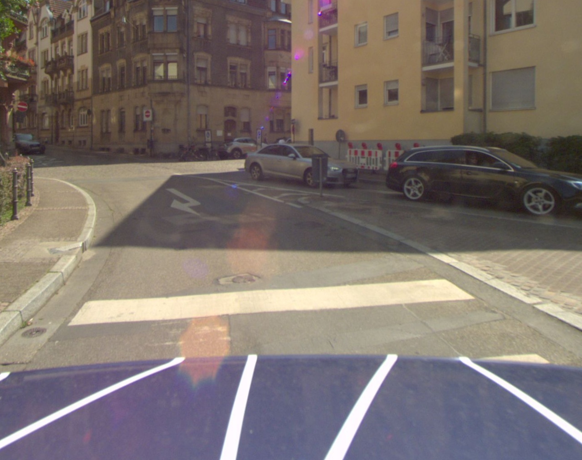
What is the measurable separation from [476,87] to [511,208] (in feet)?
27.2

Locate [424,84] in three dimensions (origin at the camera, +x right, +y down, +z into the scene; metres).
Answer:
(5.12, -5.65, 15.82)

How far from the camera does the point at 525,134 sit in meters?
14.7

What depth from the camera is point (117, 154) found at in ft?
102

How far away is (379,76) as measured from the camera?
56.3ft

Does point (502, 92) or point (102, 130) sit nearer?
point (502, 92)

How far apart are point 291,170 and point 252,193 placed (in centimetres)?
195

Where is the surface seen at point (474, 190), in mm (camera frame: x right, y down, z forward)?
(4023, -952, 9632)

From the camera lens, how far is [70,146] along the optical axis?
3827 cm

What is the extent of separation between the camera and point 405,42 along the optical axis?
15980 millimetres

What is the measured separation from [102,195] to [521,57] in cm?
1474

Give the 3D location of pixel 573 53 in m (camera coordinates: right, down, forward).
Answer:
(8.91, -5.61, 13.17)

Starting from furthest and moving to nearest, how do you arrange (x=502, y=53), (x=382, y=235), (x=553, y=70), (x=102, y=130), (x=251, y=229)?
(x=102, y=130) → (x=502, y=53) → (x=553, y=70) → (x=251, y=229) → (x=382, y=235)

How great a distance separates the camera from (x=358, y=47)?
17.9m

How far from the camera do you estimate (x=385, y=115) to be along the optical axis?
1730 centimetres

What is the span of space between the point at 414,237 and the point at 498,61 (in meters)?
11.3

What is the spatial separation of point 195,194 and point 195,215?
343cm

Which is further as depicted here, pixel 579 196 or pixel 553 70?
pixel 553 70

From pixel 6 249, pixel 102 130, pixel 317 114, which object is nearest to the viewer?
pixel 6 249

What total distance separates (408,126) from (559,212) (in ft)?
28.9

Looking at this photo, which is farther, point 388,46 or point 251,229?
point 388,46

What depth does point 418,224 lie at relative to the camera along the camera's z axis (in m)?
8.12

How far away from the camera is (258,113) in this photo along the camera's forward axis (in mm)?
32919
